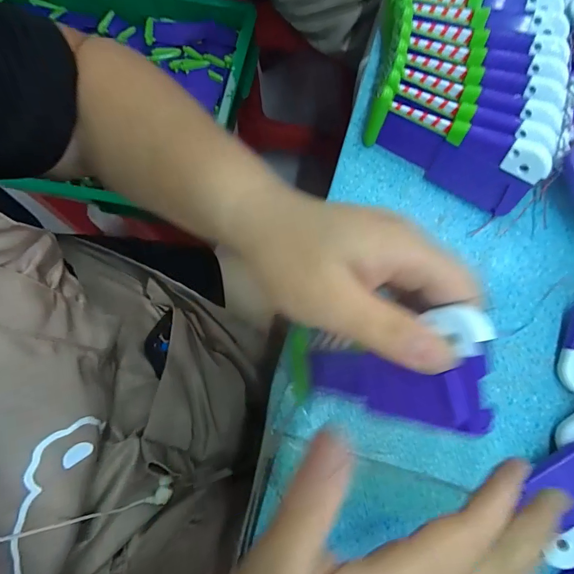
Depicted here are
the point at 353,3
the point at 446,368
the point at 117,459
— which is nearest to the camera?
the point at 446,368

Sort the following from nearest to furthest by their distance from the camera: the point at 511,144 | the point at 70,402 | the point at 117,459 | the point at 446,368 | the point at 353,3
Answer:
1. the point at 446,368
2. the point at 511,144
3. the point at 70,402
4. the point at 117,459
5. the point at 353,3

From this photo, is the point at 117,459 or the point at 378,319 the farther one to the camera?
the point at 117,459

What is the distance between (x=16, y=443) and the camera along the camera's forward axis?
0.21 metres

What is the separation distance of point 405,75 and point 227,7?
500mm

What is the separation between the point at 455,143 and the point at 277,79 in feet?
3.44

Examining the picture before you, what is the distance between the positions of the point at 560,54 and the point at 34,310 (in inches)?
13.96

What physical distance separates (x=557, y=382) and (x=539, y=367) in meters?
0.01

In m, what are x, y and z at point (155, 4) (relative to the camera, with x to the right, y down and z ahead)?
(-0.207, -0.458, 0.630)

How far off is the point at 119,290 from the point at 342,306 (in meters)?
0.30

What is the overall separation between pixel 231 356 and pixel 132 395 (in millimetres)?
107

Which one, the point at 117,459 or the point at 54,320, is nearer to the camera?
the point at 54,320

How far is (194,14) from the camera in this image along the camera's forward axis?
0.63 meters

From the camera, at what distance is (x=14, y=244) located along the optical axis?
0.20 metres

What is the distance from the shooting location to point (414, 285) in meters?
0.15

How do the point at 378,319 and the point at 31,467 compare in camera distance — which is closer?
the point at 378,319

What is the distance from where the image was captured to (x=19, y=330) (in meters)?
0.21

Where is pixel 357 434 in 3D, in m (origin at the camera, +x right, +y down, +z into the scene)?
(0.047, 0.094, 0.232)

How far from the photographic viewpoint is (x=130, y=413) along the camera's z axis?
333 millimetres

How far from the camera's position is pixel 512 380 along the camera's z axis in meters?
0.23

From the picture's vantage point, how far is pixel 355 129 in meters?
0.28

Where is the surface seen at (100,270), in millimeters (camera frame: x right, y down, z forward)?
(-178, -16, 384)

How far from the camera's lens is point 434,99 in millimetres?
236
